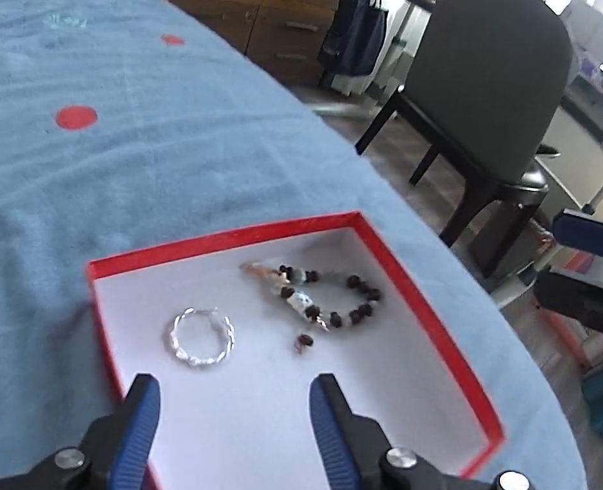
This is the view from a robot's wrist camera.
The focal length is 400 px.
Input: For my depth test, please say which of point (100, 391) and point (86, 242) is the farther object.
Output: point (86, 242)
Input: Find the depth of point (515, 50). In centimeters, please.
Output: approx. 71 cm
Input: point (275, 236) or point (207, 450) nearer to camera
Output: point (207, 450)
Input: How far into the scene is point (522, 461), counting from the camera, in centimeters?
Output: approx. 25 cm
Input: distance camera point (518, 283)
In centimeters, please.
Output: approx. 135 cm
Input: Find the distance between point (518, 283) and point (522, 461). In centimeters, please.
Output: approx. 128 cm
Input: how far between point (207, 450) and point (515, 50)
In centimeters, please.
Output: approx. 93 cm
